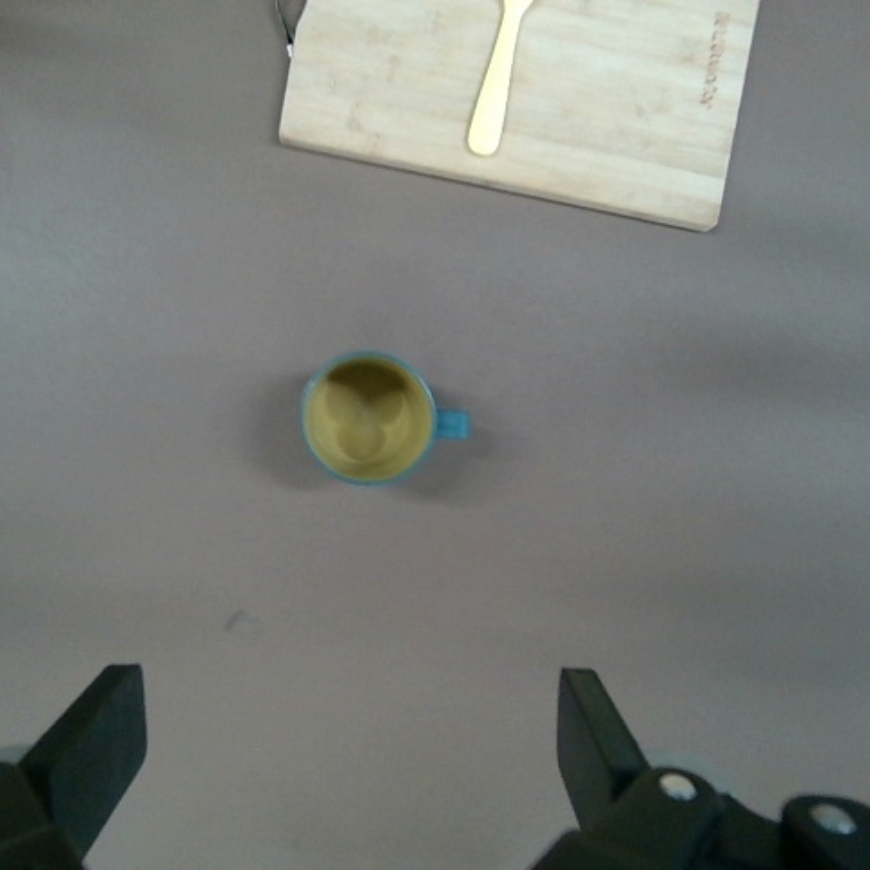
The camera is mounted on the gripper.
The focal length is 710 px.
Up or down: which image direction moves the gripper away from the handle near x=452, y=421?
down
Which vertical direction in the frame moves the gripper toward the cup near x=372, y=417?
up
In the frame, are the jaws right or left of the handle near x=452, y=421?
left
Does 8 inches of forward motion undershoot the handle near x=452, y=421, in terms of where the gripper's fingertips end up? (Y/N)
Y
